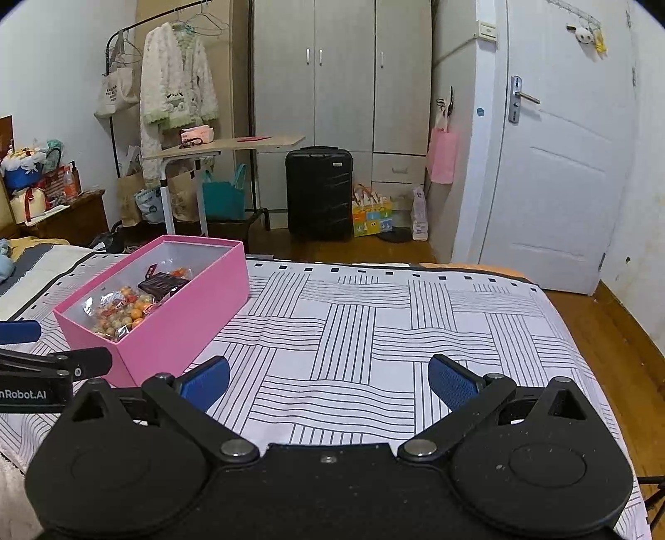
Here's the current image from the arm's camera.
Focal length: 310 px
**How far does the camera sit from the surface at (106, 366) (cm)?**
15

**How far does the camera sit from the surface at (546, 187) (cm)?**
110

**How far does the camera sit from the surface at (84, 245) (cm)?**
107

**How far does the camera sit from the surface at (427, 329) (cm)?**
45

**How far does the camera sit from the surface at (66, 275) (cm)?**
62

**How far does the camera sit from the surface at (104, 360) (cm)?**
15

